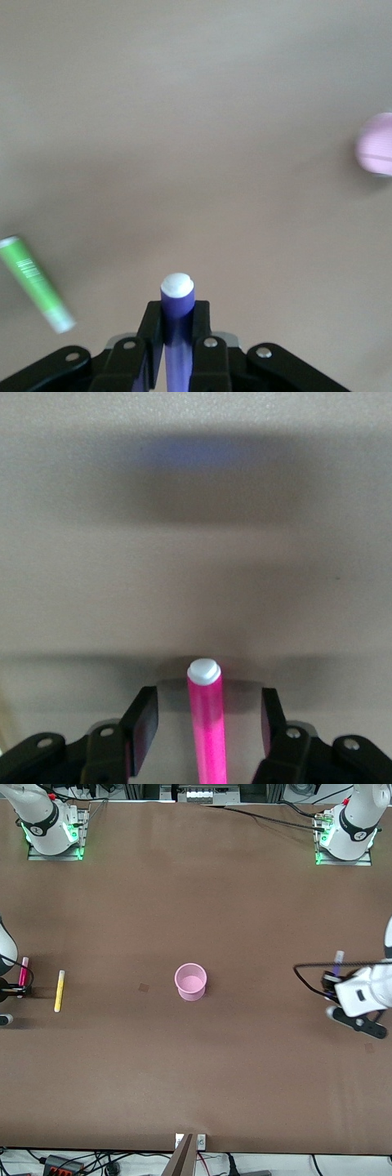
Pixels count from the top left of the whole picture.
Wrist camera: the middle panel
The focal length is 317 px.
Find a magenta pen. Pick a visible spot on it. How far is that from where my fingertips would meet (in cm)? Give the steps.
Where the fingertips would meet: pixel (211, 704), depth: about 16.4 cm
Magenta pen: pixel (206, 719), depth: about 14.9 cm
Ahead = object depth - fingertip depth = 14.9 - 16.4 = -1.5 cm
Right of the fingertips: about -0.1 cm
Down from the fingertips: about 0.2 cm
Straight-line distance = sqrt(ahead^2 + right^2 + down^2) = sqrt((-1.5)^2 + (-0.1)^2 + 0.2^2) = 1.5 cm
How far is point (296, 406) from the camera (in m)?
0.11
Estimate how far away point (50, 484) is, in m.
0.12
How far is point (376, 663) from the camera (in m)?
0.15
